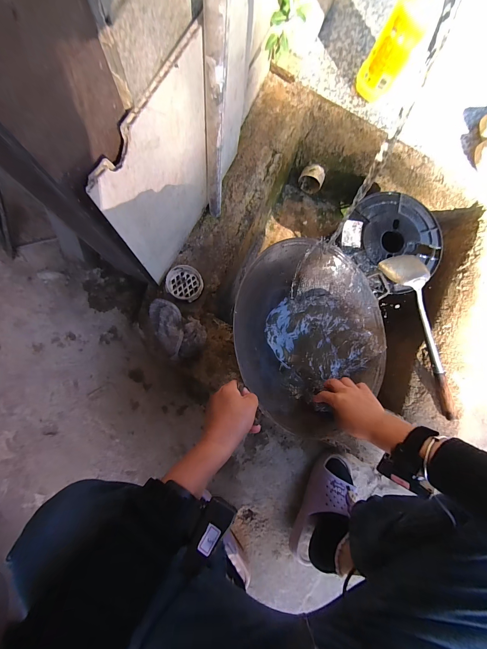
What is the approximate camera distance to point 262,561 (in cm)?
58.5

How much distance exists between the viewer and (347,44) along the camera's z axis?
643 mm

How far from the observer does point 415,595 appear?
35.4 cm

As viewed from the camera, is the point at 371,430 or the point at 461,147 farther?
the point at 461,147

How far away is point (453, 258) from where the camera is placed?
69.5 centimetres

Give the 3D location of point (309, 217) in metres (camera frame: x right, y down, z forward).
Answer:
(0.225, -0.361, 0.875)

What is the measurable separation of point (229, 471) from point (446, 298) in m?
0.683

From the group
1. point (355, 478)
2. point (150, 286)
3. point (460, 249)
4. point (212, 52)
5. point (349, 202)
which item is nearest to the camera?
point (212, 52)

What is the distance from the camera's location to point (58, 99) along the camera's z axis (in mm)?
180

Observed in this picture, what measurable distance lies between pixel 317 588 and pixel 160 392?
0.565 metres

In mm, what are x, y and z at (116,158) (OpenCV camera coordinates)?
(-128, -168, 262)

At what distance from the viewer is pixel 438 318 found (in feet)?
2.156

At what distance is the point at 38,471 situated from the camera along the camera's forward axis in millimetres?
553

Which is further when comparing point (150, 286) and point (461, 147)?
point (461, 147)

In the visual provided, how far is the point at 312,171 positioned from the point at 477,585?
0.906 m

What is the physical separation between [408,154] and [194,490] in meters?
0.861

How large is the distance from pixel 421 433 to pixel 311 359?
242 millimetres

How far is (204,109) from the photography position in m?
0.340

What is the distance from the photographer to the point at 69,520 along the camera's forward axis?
0.274 metres

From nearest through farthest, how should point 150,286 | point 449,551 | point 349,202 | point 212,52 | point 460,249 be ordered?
point 212,52 < point 449,551 < point 150,286 < point 460,249 < point 349,202

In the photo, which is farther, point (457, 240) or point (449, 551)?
point (457, 240)

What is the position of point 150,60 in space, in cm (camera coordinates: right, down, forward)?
(-8.2, -23.3, 22.8)

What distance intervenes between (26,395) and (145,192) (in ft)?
1.745
